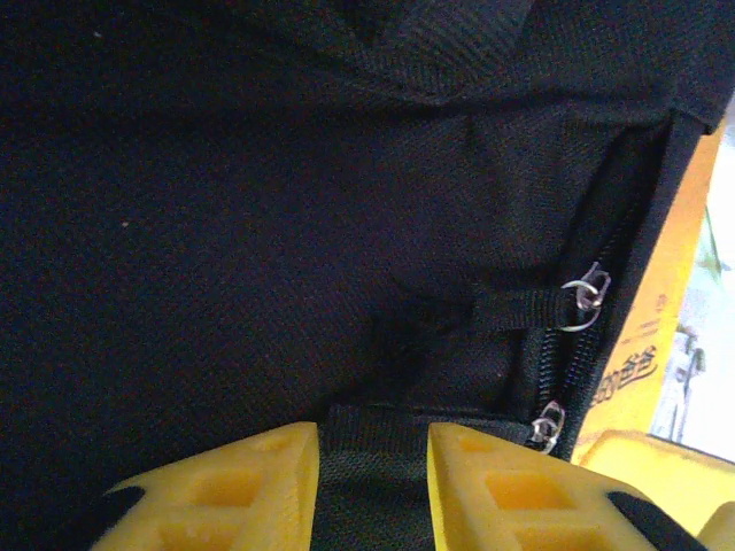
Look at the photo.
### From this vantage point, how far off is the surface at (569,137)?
approx. 0.11 m

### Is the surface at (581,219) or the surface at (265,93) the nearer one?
the surface at (265,93)

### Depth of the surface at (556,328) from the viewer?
approx. 0.11 m

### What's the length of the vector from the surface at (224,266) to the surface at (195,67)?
approx. 0.03 m

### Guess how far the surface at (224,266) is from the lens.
approx. 0.08 m

